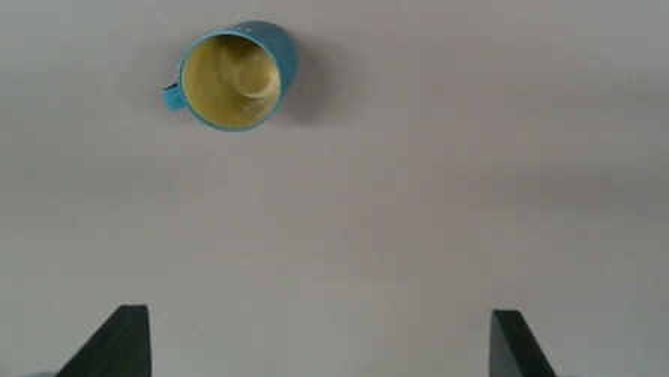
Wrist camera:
Tell me which way, left or right, the TCP should go for the cup at (239, 78). To center on the cup at (239, 78), the arm must translate left.
Distance from the jaw tips to the cup at (239, 78) along the approach axis? For the fingertips to be even with the cup at (239, 78), the arm must advance 15.7 in.
How big a vertical shift, in the tool frame, aims the gripper at the cup at (239, 78)? In the end effector frame, the vertical misalignment between the approach axis and the cup at (239, 78) is 1.7 in up.
